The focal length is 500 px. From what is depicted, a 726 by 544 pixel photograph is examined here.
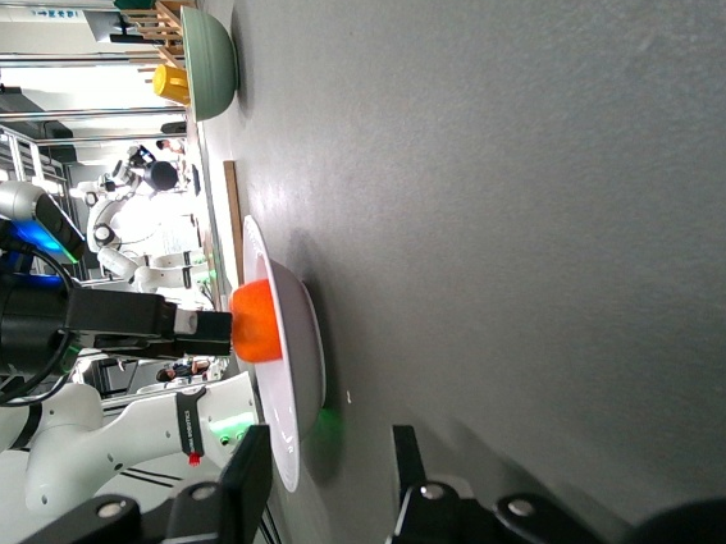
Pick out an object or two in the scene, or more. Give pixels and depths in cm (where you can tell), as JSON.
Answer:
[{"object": "plate", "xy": [284, 373]}, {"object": "orange", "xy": [254, 321], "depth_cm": 37.0}]

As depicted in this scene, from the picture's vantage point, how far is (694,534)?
93 millimetres

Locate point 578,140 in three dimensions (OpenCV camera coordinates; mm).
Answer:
(47, -29, 109)

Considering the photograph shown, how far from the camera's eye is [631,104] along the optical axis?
9.6 cm

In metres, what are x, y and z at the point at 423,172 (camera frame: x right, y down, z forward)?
(0.021, -0.036, 0.178)

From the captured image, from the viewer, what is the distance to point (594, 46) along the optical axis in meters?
0.102

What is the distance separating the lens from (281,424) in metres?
0.416

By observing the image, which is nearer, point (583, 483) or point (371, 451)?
point (583, 483)

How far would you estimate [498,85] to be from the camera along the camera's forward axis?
5.22 inches

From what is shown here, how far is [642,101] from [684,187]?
0.060 feet

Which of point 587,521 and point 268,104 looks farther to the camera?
point 268,104

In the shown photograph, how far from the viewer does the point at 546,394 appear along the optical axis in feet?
0.424

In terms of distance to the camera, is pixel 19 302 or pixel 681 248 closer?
pixel 681 248

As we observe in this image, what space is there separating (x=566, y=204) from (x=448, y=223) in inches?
2.14

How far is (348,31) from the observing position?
230mm

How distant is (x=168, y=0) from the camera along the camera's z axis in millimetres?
1168

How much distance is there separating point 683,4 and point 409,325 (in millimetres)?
144

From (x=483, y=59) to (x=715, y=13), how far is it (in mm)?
64
